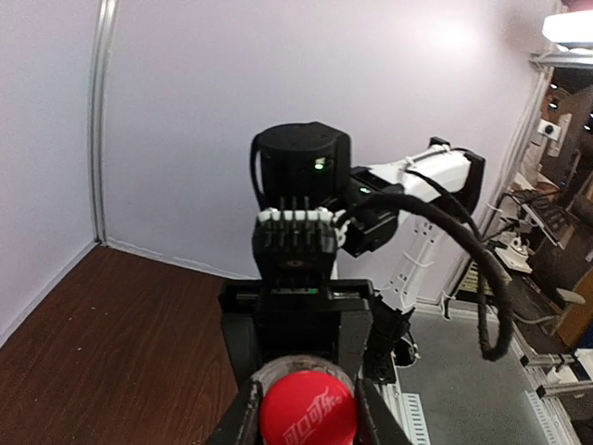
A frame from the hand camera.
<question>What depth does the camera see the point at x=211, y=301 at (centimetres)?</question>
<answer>~67.4cm</answer>
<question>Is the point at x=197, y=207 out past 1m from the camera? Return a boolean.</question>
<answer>False</answer>
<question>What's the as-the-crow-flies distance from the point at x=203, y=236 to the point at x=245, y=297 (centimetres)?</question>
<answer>~62.2cm</answer>
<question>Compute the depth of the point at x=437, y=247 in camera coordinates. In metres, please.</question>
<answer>~0.504m</answer>
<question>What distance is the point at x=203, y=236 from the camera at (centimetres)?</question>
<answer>~77.1cm</answer>
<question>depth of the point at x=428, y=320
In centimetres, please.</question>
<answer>~77.9cm</answer>
